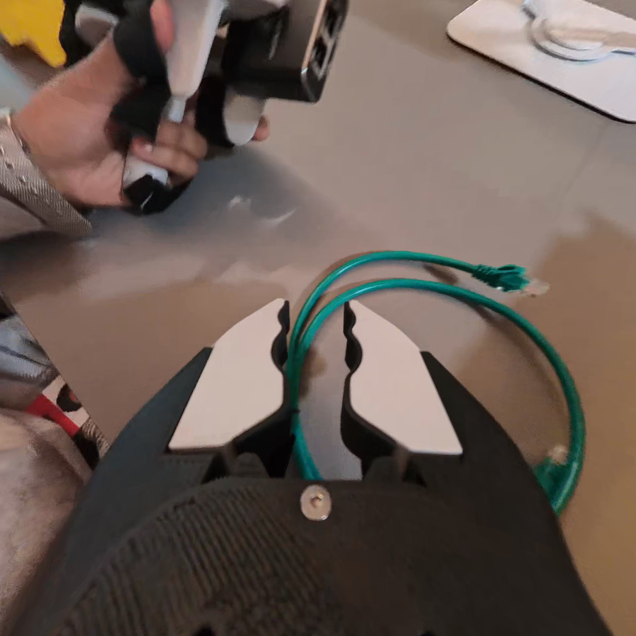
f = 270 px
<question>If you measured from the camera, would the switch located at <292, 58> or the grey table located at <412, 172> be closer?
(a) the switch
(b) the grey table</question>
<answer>a</answer>
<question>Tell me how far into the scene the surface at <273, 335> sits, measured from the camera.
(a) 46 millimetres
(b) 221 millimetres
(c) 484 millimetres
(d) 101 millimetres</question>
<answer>d</answer>
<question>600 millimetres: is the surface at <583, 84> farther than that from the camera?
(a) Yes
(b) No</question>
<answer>b</answer>
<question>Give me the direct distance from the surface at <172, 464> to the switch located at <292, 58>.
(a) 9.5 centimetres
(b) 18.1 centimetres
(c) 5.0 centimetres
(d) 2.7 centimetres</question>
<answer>b</answer>
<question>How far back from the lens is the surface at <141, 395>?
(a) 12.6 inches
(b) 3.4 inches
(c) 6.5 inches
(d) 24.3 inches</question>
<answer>c</answer>
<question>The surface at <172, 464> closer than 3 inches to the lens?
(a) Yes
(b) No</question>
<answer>a</answer>
